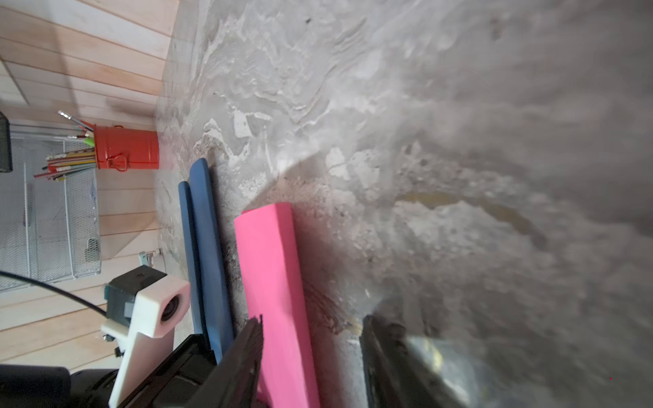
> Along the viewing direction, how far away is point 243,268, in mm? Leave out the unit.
165
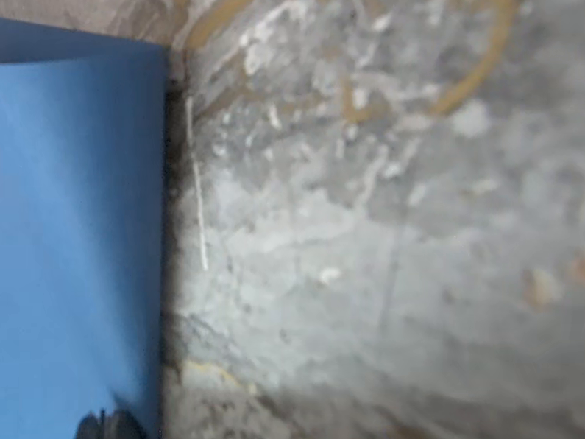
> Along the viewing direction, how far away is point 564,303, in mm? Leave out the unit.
58
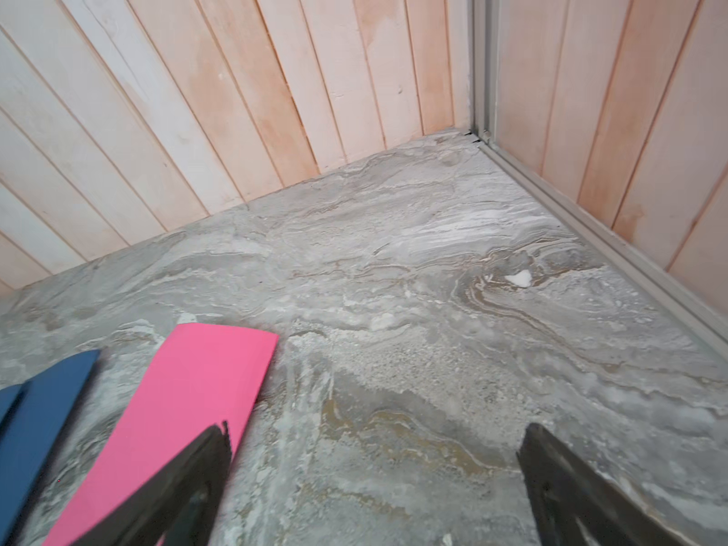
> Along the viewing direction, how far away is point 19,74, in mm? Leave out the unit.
385
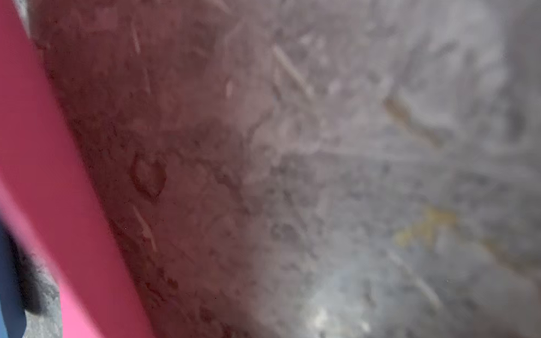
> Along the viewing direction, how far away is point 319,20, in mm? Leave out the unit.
57
